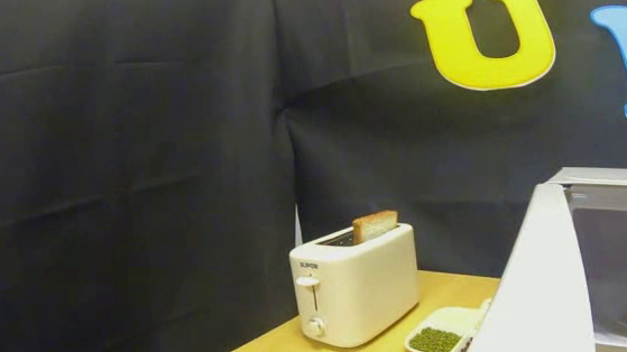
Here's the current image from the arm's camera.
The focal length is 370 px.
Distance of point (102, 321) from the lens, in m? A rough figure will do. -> Around 0.65 m.
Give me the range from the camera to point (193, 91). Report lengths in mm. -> 874 mm from the camera.
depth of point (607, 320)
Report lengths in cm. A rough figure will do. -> Depth: 29 cm.
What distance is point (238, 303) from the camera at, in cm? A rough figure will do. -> Its depth is about 89 cm.
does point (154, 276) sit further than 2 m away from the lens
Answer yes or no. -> No
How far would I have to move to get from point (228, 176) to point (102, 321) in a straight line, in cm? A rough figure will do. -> Somewhere around 50 cm.
